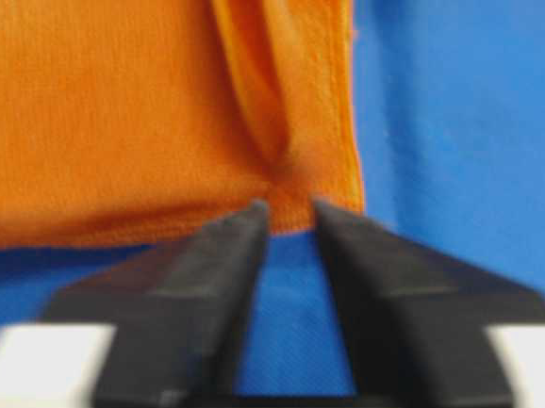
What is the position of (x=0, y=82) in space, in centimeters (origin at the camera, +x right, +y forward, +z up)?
(-9.1, 19.7, 4.0)

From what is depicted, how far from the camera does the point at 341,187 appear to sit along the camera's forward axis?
0.632 ft

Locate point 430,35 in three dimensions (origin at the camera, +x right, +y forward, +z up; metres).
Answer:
(0.056, 0.210, 0.059)

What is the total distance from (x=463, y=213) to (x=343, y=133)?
0.047 m

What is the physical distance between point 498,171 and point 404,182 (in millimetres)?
33

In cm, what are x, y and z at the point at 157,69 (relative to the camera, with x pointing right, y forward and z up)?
(-3.9, 20.1, 4.5)

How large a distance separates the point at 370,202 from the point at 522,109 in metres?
0.064

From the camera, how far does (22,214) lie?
0.190 m

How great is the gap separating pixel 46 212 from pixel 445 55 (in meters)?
0.144

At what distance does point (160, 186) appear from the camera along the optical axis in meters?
0.191

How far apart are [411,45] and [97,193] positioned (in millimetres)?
118

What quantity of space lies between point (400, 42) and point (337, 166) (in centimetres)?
5.2

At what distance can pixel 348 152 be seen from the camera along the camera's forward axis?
0.195 meters

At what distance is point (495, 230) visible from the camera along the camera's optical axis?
0.647 feet

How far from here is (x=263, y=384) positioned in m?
0.182

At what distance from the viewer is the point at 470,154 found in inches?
7.96

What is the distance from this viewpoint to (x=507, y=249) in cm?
19.6

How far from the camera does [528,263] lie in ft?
0.642
